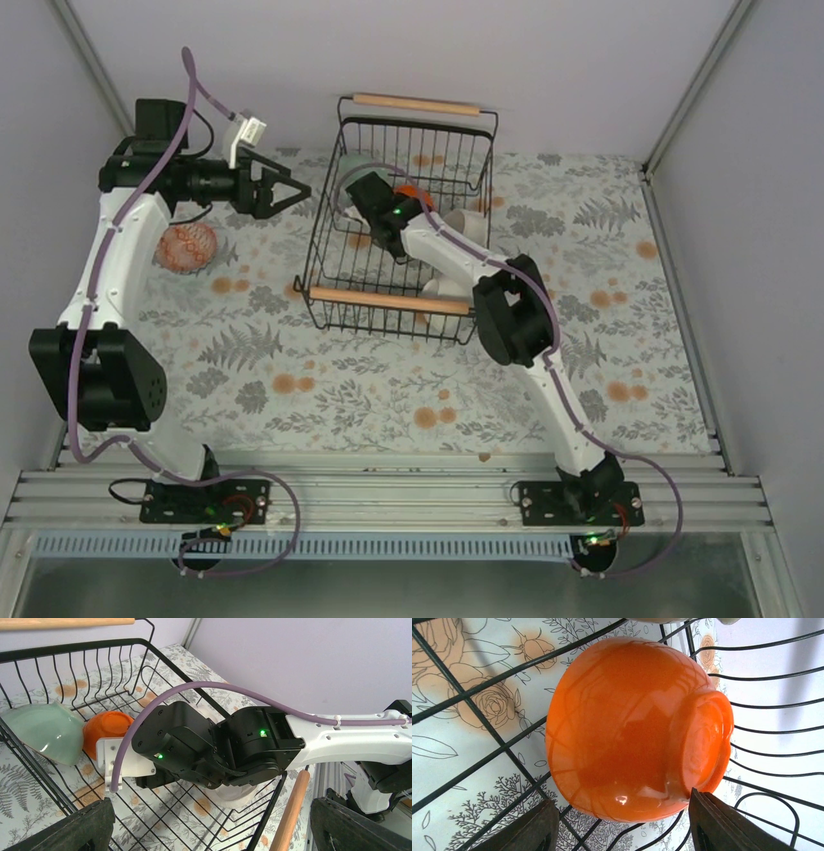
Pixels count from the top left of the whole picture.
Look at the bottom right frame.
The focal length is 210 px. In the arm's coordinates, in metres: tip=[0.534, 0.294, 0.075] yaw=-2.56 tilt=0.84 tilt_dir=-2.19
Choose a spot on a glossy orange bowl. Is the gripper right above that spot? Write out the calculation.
Glossy orange bowl: at (630, 730)
Where the gripper would land: (623, 810)
Offset right in the picture ≈ 0.000 m
Offset up in the picture ≈ 0.038 m
Picture right, in the arm's axes = (cos(yaw), sin(yaw)) = (cos(-2.56), sin(-2.56)) = (-0.836, -0.549)
Picture up, in the arm's axes = (-sin(yaw), cos(yaw)) = (0.549, -0.836)
Move = offset right · picture right + offset up · picture up = 0.000 · (-0.836, -0.549) + 0.038 · (0.549, -0.836) = (0.021, -0.032) m
Goal = tip + move = (0.534, 0.294) + (0.021, -0.032) = (0.555, 0.262) m
Distance to move = √(0.021² + (-0.032)²) = 0.038 m
Lined up (within 0.02 m)? 0.038 ≥ 0.02, so no
